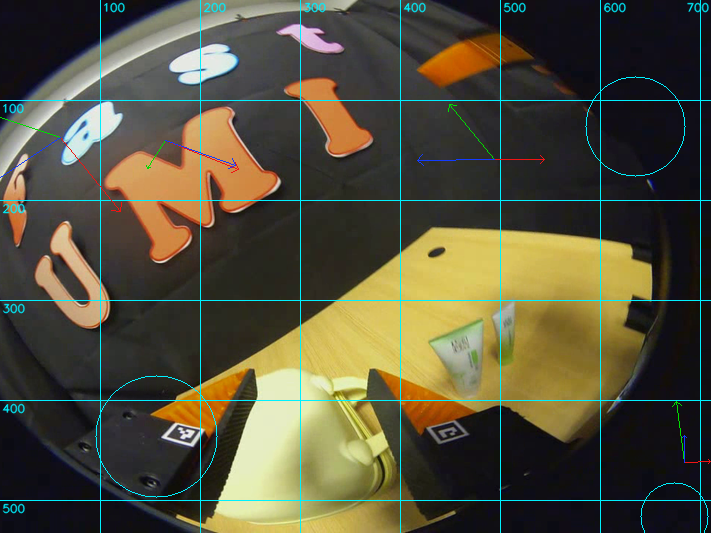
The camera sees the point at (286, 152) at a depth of 468 mm.
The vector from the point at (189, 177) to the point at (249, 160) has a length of 140 mm.
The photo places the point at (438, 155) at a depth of 648 mm.
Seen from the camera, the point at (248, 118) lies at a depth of 400 mm.
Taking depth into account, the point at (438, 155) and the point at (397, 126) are 172 mm apart.
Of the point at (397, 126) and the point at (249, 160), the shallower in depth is the point at (249, 160).
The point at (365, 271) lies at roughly 633 mm from the camera.
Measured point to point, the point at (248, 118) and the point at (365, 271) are 535 mm apart.
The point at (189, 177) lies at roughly 366 mm from the camera.
